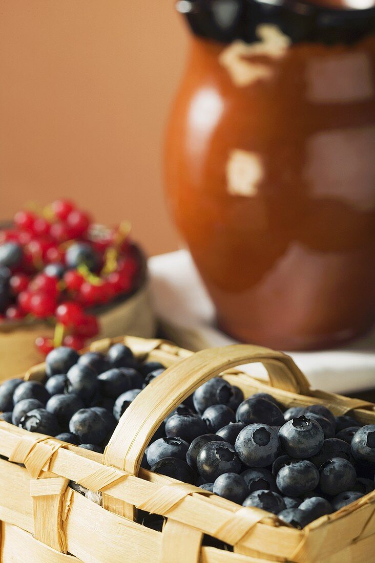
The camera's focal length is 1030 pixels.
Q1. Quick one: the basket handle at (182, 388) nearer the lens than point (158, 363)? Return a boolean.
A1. True

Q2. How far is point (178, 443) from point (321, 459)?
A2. I get 4.9cm.

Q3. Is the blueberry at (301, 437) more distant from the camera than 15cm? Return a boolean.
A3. True

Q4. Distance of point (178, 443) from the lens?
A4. Approximately 35.4cm.

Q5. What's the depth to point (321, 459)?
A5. The camera is 34.8cm from point (321, 459).

